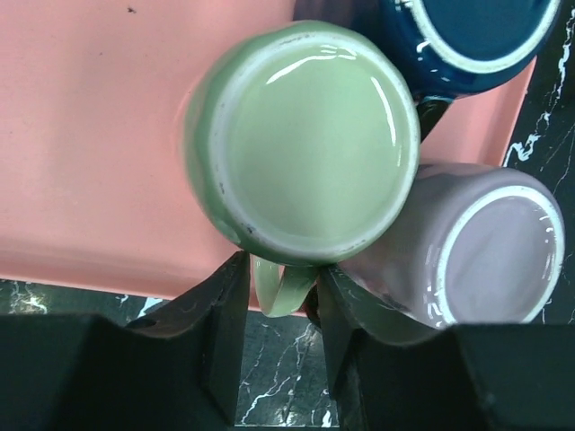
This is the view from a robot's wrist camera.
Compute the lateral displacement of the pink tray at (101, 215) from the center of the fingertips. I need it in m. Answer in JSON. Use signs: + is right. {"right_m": -0.092}
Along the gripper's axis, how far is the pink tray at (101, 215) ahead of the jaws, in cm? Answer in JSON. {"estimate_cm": 3.1}
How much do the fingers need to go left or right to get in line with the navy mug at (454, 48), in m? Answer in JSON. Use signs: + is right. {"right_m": 0.059}
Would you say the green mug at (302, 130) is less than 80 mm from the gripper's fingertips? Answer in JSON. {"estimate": true}
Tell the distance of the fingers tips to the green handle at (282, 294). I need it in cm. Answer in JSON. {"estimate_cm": 1.3}
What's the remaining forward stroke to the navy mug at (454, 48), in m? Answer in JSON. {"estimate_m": 0.042}
